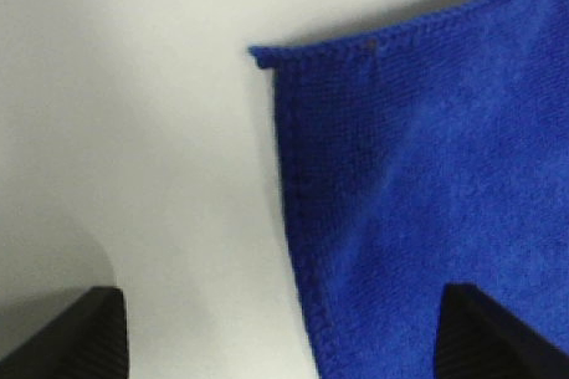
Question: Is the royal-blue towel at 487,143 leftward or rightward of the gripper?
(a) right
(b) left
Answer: a

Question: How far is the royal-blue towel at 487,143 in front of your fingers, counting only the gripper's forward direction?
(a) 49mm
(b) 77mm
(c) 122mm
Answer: a

